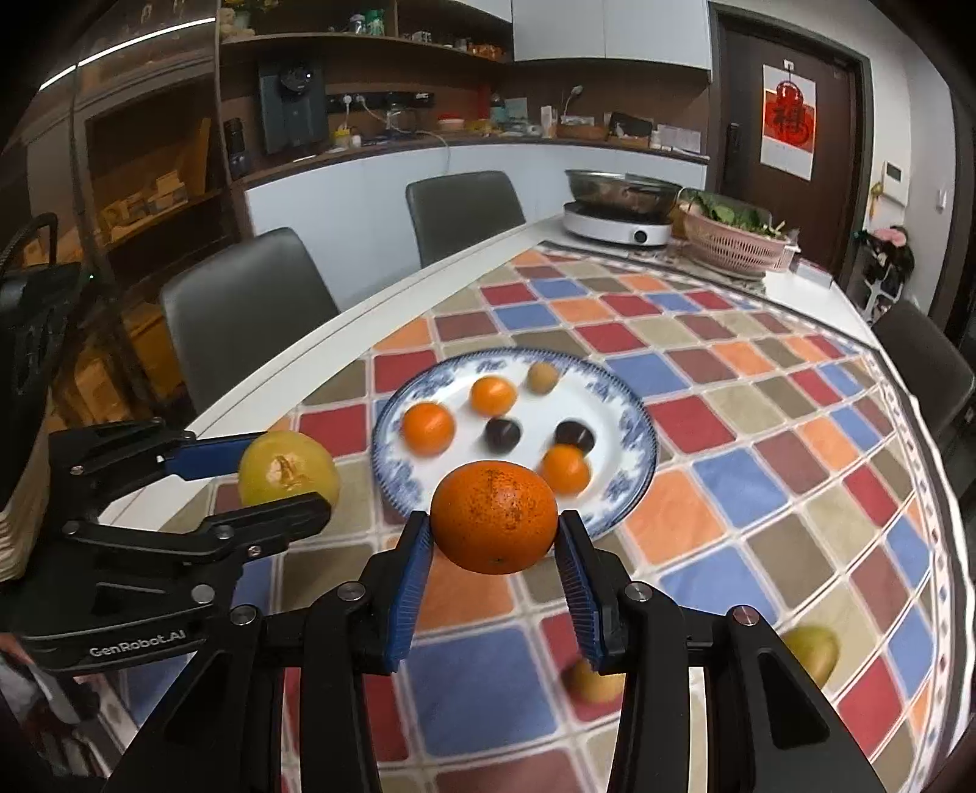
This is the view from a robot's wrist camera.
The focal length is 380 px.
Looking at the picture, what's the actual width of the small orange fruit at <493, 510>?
3.9 cm
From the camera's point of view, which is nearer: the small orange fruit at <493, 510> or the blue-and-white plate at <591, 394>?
the small orange fruit
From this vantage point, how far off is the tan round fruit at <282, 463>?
13.2 cm
